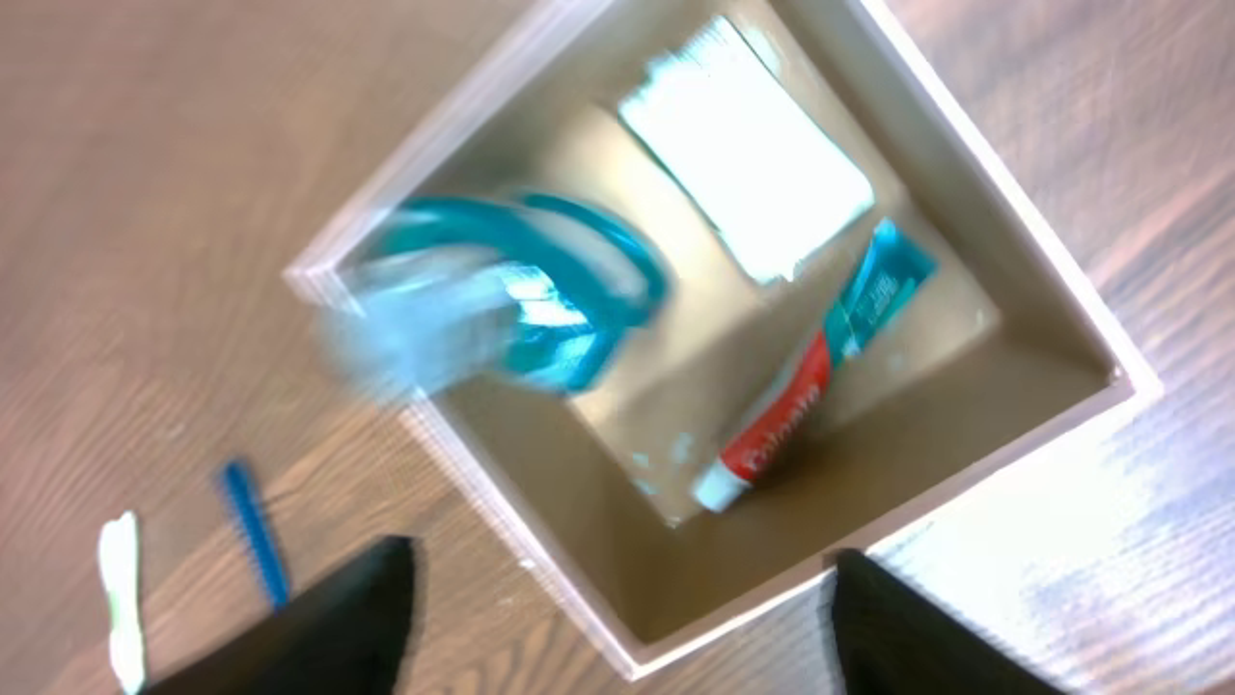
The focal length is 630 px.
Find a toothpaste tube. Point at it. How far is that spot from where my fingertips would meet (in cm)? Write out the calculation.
Where the fingertips would meet: at (613, 571), depth: about 9.5 cm
Toothpaste tube: at (894, 271), depth: about 26.3 cm
Forward = object depth - fingertip depth = 26.3 - 9.5 = 16.8 cm
Right of the fingertips: about 11.7 cm
Down from the fingertips: about -6.7 cm
Distance = sqrt(forward^2 + right^2 + down^2) = sqrt(16.8^2 + 11.7^2 + (-6.7)^2) = 21.5 cm
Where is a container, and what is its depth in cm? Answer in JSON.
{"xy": [1006, 365], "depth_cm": 23.4}
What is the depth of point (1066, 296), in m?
0.173
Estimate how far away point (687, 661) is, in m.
0.338
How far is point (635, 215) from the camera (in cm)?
28.9
